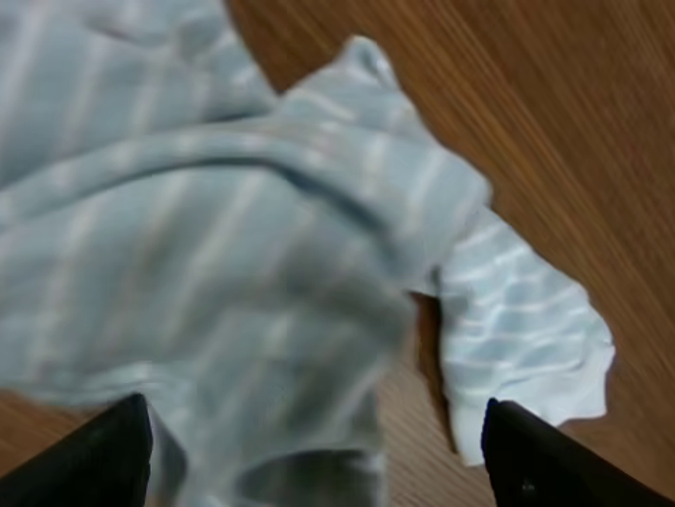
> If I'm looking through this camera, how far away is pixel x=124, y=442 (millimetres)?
It's about 80 millimetres away.
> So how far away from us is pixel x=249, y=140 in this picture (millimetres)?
Roughly 74 millimetres.
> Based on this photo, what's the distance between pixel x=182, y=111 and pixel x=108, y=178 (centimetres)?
It comes to 2.1 centimetres.
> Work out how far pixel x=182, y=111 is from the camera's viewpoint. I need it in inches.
Roughly 3.3 inches.
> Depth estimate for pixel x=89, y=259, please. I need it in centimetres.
Pixel x=89, y=259 sits about 7.3 centimetres away.
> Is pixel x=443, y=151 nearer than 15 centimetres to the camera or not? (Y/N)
Y
